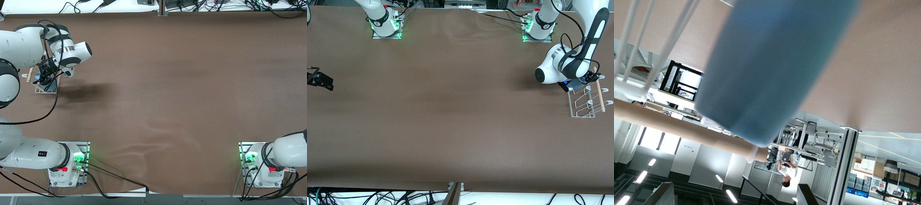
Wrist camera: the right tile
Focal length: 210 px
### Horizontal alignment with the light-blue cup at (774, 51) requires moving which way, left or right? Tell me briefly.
I'm going with right.

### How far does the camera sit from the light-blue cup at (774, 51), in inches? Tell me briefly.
Around 5 inches.

